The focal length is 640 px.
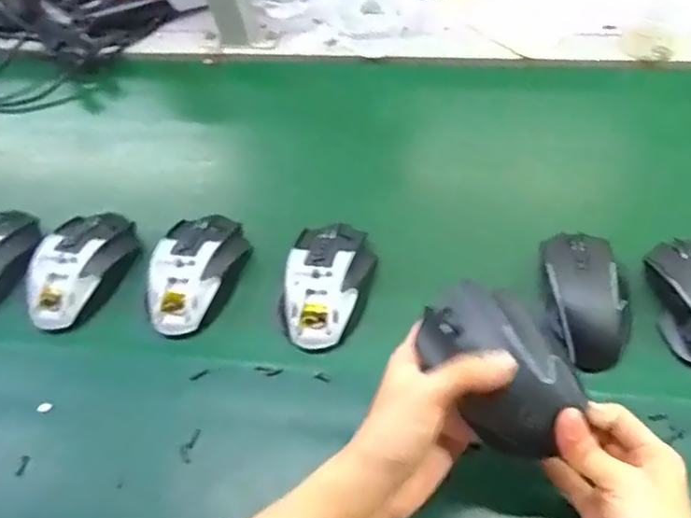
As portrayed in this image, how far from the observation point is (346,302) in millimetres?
529

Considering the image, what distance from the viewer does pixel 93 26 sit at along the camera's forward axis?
83.4 centimetres

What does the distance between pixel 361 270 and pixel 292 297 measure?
6.0cm

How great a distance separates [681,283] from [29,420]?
51.1cm

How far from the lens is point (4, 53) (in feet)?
2.900

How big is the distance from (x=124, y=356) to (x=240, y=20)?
41.1 centimetres

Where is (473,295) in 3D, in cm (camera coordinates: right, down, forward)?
(8.1, 2.1, 39.4)

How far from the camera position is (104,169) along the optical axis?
0.726 meters

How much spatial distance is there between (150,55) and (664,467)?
29.18 inches

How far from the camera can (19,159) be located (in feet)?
2.507

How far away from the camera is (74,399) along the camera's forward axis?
554 mm

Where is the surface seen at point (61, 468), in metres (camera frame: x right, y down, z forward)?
(-0.200, 0.147, 0.520)

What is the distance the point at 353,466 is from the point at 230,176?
0.582 meters

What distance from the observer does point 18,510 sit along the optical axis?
1.668 feet

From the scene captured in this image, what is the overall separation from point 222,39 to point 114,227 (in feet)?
0.990

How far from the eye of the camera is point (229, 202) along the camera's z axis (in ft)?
2.938

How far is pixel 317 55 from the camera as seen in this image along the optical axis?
78.7cm

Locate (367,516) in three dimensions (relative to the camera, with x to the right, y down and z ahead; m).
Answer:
(0.015, 0.138, 0.371)
